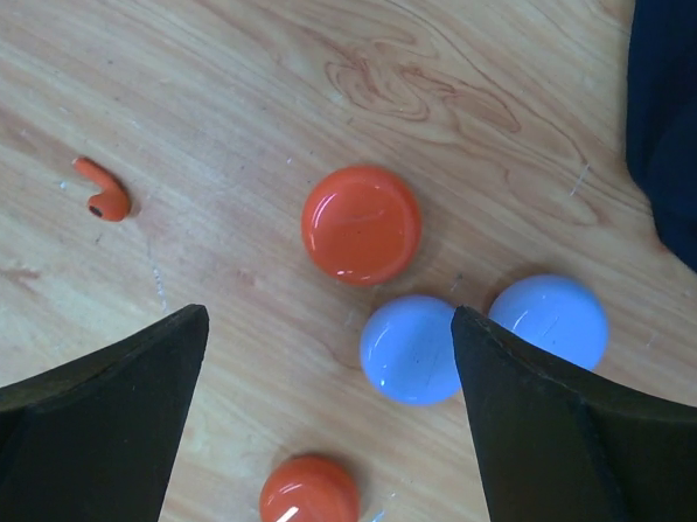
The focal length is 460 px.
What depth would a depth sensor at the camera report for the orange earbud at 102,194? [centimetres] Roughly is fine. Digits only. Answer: 19
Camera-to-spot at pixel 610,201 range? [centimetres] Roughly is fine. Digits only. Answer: 19
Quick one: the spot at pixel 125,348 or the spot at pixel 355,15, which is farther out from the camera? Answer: spot at pixel 355,15
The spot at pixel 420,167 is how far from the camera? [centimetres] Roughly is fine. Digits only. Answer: 19
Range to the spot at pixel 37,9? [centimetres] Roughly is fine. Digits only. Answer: 19
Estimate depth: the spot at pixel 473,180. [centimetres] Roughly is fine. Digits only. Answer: 19
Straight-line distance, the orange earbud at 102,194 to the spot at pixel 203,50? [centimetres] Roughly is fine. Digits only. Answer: 7
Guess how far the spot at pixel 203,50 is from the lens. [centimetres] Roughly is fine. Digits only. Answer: 19
